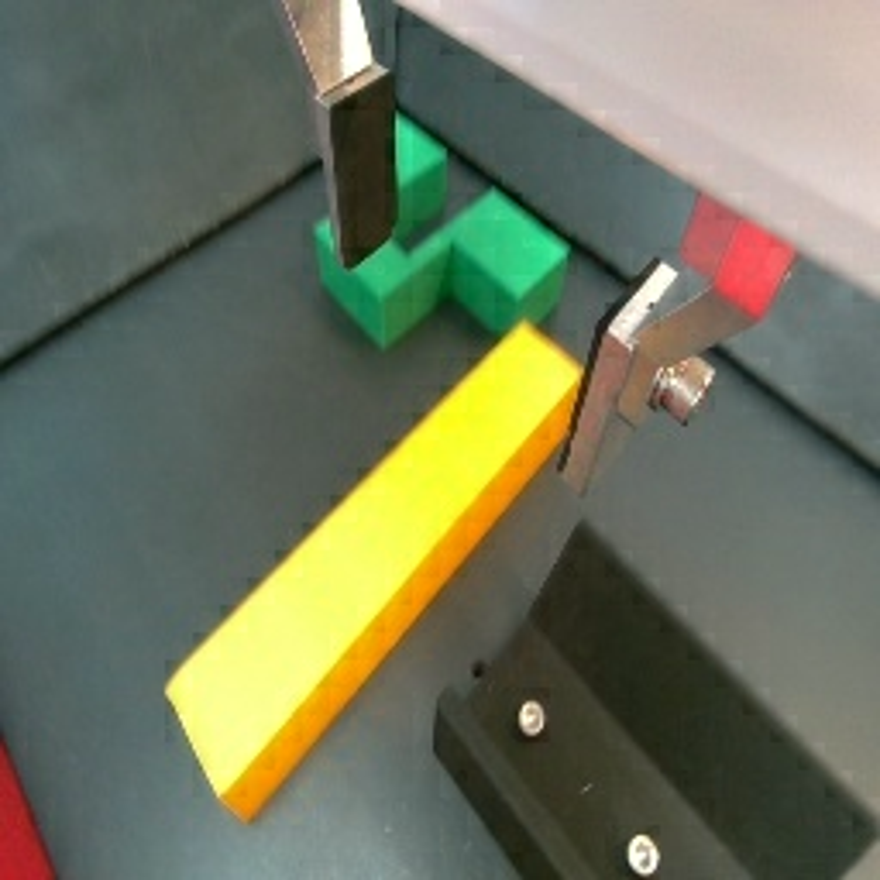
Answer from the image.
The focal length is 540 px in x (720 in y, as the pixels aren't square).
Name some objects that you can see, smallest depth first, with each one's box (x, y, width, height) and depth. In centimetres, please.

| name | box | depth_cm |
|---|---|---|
| yellow block | [168, 323, 413, 499] | 18.8 |
| green block | [316, 220, 134, 131] | 29.0 |
| green block | [450, 189, 121, 144] | 30.1 |
| green block | [395, 113, 52, 124] | 34.5 |

